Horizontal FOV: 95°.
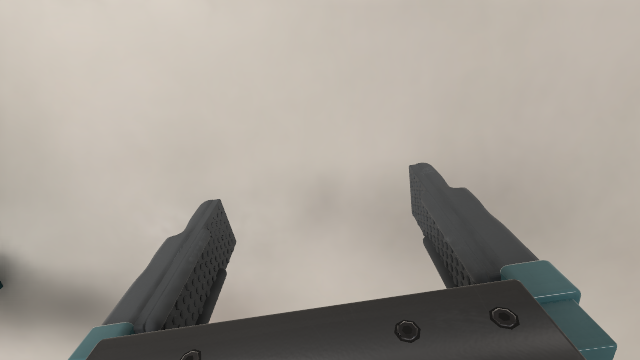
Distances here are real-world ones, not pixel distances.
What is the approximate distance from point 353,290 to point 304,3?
0.901 feet

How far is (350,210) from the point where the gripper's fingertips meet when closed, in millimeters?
131

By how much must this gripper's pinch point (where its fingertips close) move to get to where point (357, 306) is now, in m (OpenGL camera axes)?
(0.009, -0.014, 0.090)

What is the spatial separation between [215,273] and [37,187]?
0.823ft

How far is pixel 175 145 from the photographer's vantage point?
0.823 feet

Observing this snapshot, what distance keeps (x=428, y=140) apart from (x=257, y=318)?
0.223 meters

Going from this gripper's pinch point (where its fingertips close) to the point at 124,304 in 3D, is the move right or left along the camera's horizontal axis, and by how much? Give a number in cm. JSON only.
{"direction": "left", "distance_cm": 5.9}

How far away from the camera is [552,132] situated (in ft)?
0.815

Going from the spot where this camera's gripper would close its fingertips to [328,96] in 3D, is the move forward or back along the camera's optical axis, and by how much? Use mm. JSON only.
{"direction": "forward", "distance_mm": 81}

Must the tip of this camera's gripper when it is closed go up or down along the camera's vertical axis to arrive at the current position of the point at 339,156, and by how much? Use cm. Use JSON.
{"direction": "up", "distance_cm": 3.4}

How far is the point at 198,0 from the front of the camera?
0.675ft

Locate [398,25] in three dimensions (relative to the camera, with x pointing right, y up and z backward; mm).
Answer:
(57, 111, -213)

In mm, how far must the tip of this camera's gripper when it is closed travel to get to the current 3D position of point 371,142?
117

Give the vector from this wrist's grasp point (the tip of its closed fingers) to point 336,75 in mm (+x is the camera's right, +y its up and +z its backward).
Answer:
(14, 94, -75)

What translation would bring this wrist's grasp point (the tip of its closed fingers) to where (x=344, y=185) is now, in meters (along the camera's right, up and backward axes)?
(0.023, 0.008, -0.115)

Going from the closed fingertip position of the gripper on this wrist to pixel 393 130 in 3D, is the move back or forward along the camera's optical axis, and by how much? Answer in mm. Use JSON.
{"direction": "forward", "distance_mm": 94}

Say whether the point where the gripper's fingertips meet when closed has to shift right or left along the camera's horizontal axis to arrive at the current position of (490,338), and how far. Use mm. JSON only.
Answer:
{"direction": "right", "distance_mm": 31}

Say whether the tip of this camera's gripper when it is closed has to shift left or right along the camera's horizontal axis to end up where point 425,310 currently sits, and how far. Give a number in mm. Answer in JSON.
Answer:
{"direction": "right", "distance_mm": 22}

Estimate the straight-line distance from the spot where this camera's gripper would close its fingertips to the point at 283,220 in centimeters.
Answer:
13.8

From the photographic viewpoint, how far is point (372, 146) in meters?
0.253
